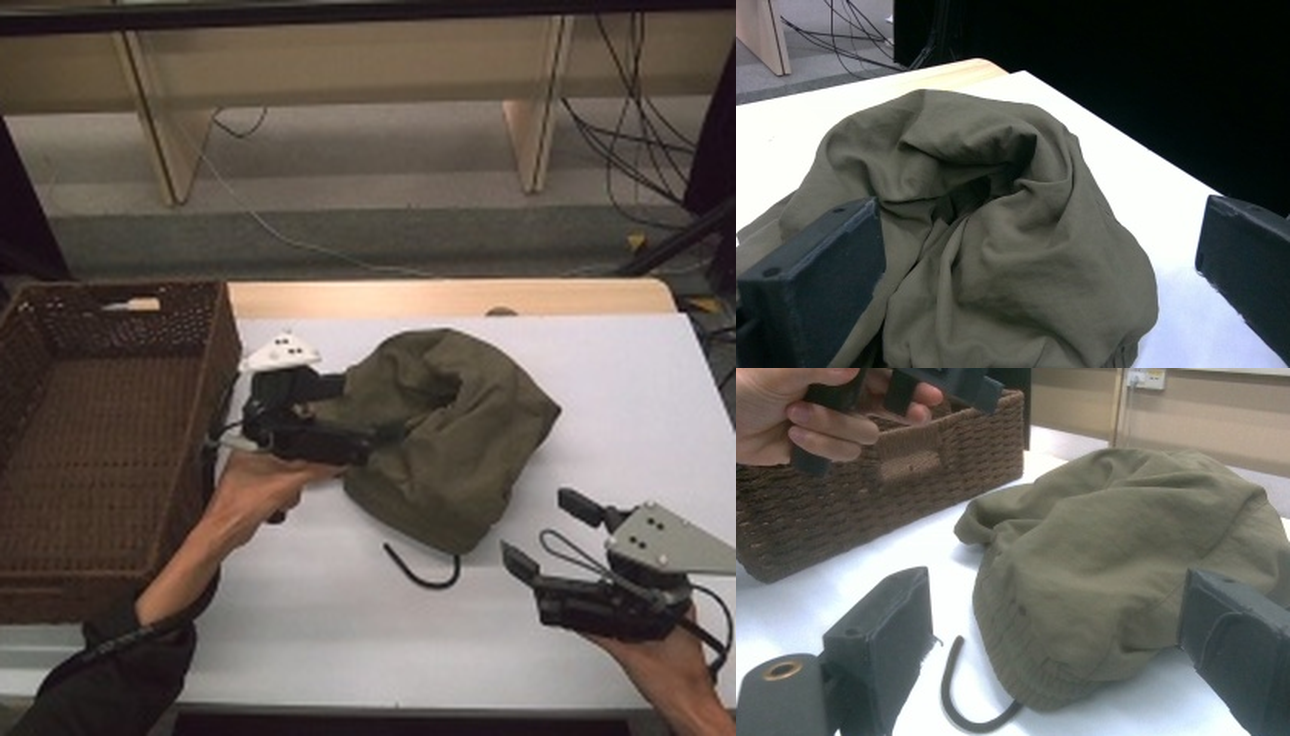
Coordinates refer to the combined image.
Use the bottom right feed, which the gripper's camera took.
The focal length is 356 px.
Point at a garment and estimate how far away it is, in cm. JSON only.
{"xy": [1117, 546], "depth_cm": 20.0}
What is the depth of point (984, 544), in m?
0.402
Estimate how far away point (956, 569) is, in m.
0.365
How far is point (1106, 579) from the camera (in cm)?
19.3
